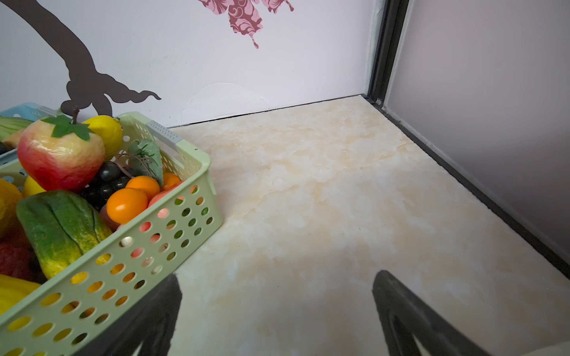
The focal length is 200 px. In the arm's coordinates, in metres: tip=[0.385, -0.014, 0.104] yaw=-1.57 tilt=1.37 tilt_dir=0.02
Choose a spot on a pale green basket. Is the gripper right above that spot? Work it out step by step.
Pale green basket: pixel (129, 271)
Where the gripper would land: (288, 340)
Gap right in the picture ≈ -0.120 m
Gap up in the picture ≈ 0.035 m
Picture right, in the arm's axes = (cos(yaw), sin(yaw)) = (cos(-1.57), sin(-1.57)) = (0.001, -1.000)
Picture up, in the arm's axes = (-sin(yaw), cos(yaw)) = (1.000, 0.001)
Move = gap right × picture right + gap up × picture up = -0.120 × (0.001, -1.000) + 0.035 × (1.000, 0.001) = (0.035, 0.120) m
Target = tip + move = (0.385, -0.014) + (0.035, 0.120) = (0.420, 0.106) m
Length of the move = √(0.035² + 0.120²) = 0.125 m
Lined up (within 0.02 m)? 0.125 ≥ 0.02, so no
